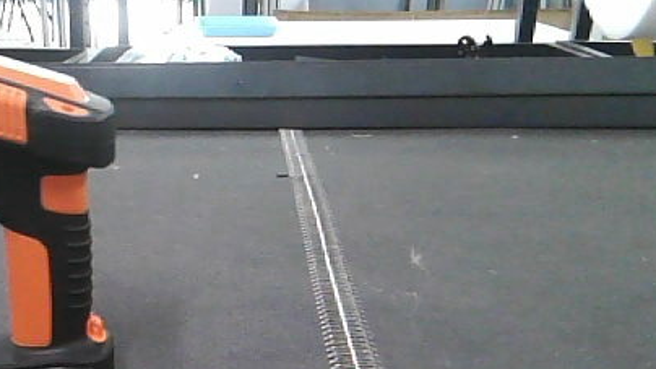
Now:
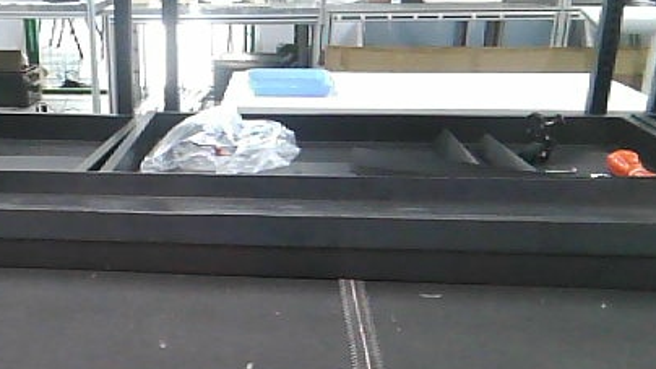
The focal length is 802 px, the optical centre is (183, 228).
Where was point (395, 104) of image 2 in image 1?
[337, 40]
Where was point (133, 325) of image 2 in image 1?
hidden
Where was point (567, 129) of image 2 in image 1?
[495, 50]
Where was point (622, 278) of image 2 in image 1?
[533, 117]
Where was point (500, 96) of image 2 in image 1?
[437, 33]
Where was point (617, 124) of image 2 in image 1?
[541, 48]
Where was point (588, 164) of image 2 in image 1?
hidden
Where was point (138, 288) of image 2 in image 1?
hidden
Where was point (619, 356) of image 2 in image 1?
[526, 163]
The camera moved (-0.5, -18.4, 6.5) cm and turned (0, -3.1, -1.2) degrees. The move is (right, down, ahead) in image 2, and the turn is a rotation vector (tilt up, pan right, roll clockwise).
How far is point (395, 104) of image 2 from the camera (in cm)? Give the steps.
Match in image 1: (337, 40)
Lens distortion: small
Corrected for the turn = (337, 40) rotated by (0, 3.1, 1.2) degrees = (386, 41)
Shift in y = 41 - 104 = -63 px
Pixels from centre = 41 - 228 = -187 px
Depth = (focal length · move down - pixels from centre · move ahead) / shift = (802 · (-18.4) - (-187) · 6.5) / (-63) = (-14756.8 - (-1215.5)) / (-63) = -13541.3 / (-63) = 214.9 cm
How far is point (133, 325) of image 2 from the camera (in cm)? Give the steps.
Match in image 1: hidden, so can't triangulate
Depth ≈ 84.3 cm
